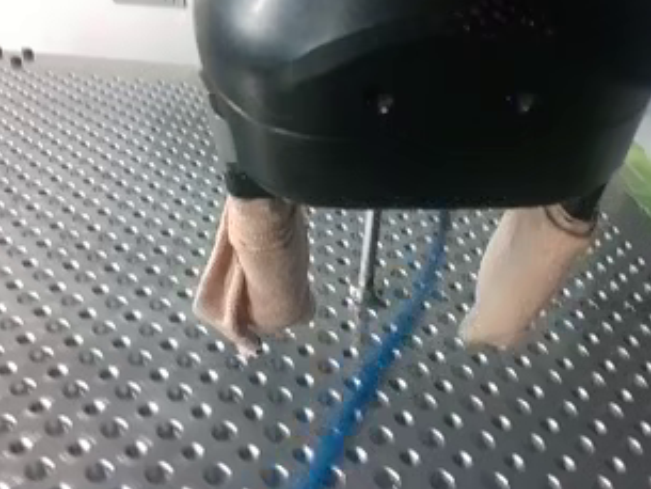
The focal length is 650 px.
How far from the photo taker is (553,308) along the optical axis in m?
0.335

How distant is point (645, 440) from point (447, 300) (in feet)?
0.381

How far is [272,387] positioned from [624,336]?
179 millimetres

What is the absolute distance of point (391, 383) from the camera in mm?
277

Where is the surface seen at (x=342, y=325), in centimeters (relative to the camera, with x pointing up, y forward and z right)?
(-3.9, 31.1, 0.8)

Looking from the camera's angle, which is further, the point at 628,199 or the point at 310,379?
the point at 628,199

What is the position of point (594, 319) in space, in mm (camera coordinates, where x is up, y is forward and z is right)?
(-38, 327, 139)

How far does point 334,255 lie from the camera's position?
0.365 metres

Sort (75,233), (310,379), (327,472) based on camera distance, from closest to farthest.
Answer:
(327,472) → (310,379) → (75,233)

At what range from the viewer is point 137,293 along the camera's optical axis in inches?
12.74

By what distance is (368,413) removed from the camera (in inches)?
10.19

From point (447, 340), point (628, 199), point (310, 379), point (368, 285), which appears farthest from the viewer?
point (628, 199)

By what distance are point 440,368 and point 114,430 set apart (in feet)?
0.449

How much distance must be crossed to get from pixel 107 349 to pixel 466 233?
0.222 m

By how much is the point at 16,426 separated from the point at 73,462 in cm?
3.0

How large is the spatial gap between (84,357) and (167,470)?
0.076 m

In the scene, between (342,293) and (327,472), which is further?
(342,293)

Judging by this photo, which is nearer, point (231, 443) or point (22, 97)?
point (231, 443)

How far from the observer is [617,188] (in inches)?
18.95

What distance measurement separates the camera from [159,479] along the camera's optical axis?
0.226 m

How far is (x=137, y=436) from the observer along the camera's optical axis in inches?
9.51

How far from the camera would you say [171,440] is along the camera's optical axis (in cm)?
24.0

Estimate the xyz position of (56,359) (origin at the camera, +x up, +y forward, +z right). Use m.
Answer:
(-0.048, 0.276, -0.112)
